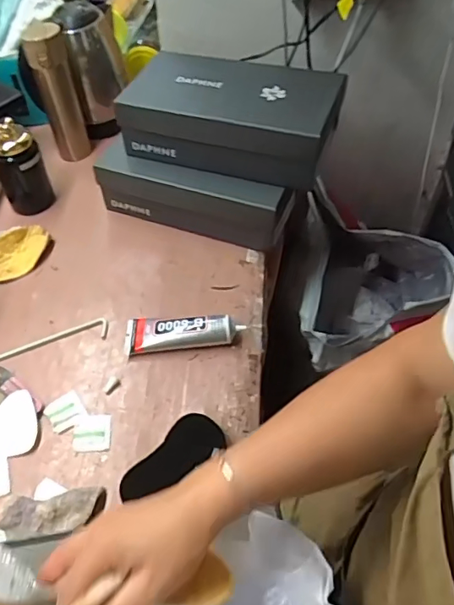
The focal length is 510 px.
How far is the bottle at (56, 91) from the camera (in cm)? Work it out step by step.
Endpoints: (35, 20), (85, 158)
True size ≈ 26.3 cm
Size in pixels = √((85 − 35)² + (158 − 20)²) = 147 px
Distance from the camera = focal length × true size / size in pixels = 510 × 26.3 / 147 = 91.2 cm
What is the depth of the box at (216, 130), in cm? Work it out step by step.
Endpoints: (114, 103), (329, 134)
True size ≈ 32.4 cm
Size in pixels = √((329 − 114)² + (134 − 103)²) = 217 px
Distance from the camera = focal length × true size / size in pixels = 510 × 32.4 / 217 = 76.1 cm
